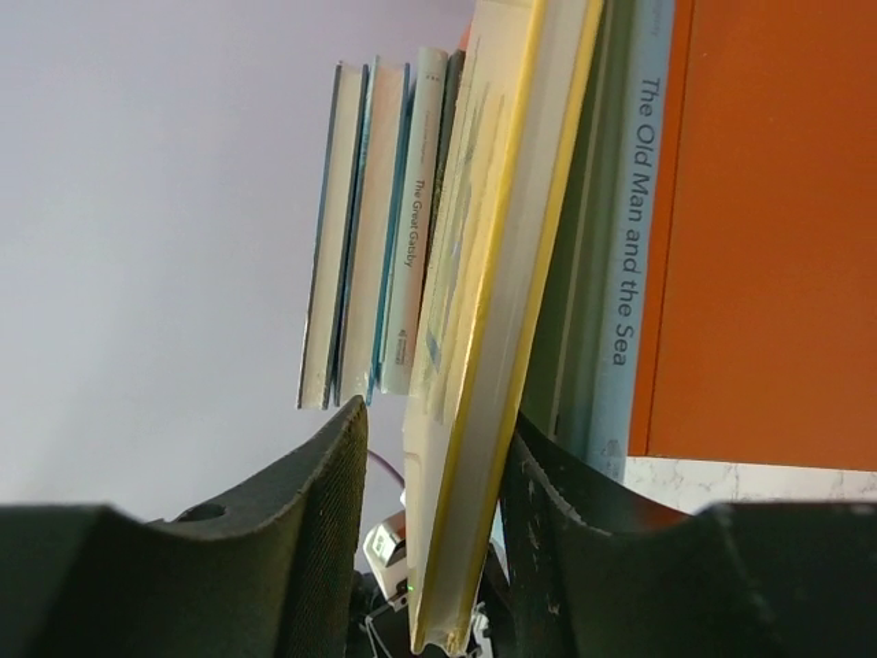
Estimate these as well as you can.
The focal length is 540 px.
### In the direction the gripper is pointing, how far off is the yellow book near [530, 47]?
0.9 inches

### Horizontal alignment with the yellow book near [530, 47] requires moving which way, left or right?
right

